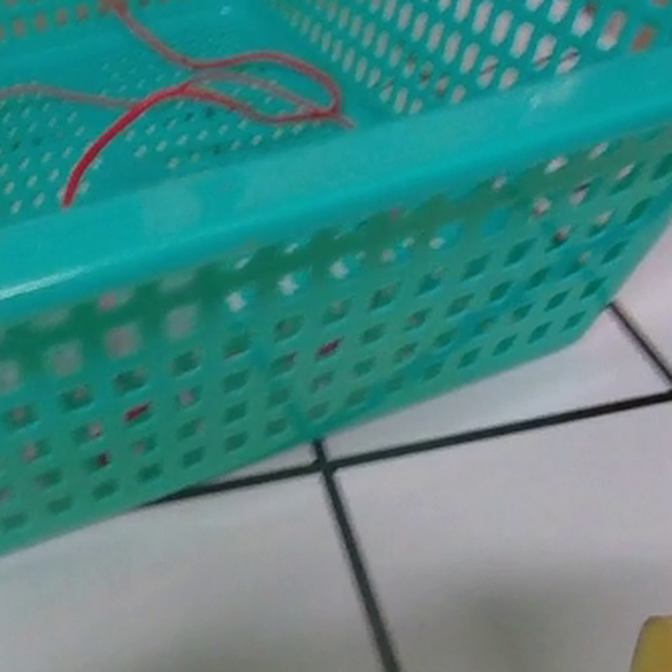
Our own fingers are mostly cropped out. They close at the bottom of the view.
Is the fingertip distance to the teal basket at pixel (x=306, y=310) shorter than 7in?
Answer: yes
